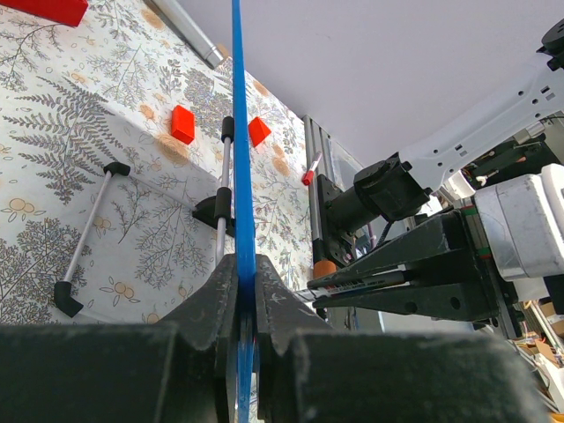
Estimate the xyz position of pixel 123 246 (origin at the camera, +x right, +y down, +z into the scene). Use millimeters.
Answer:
(-133, 29, 308)

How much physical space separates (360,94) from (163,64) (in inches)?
17.77

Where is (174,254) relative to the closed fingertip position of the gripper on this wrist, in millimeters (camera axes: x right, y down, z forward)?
(-85, 19, 197)

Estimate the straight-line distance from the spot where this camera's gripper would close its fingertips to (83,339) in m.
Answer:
0.117

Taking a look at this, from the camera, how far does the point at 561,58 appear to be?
437 millimetres

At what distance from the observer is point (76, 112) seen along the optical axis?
351mm

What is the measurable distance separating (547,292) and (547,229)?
0.139 ft

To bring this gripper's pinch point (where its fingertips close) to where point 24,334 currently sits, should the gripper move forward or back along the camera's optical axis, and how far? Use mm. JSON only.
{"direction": "back", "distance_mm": 117}

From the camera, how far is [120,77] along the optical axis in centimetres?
43.3

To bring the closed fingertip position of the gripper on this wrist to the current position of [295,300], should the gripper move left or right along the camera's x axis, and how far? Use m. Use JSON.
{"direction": "right", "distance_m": 0.018}

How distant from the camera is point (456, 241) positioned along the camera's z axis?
0.216 meters

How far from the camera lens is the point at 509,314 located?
0.702 feet

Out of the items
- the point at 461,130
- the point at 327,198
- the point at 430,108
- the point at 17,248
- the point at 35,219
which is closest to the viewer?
the point at 17,248

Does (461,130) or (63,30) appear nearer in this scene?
(63,30)

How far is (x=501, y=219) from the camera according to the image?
6.60 inches

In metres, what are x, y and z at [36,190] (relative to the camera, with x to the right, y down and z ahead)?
(-0.190, -0.016, 0.276)

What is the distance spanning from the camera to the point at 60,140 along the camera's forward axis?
319 millimetres

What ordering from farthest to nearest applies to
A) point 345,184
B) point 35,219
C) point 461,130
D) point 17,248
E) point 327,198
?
point 345,184 > point 327,198 > point 461,130 > point 35,219 > point 17,248

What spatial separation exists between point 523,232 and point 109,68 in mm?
439

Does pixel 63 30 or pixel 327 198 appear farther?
pixel 327 198

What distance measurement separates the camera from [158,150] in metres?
0.412

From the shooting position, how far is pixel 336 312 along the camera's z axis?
485 mm

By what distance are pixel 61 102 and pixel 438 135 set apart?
1.496ft

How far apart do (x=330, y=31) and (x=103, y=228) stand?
2.004 feet

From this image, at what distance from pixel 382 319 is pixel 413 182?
7.93 inches

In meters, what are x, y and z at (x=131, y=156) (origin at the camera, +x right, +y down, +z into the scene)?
(-0.153, -0.056, 0.374)

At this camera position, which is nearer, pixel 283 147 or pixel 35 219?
pixel 35 219
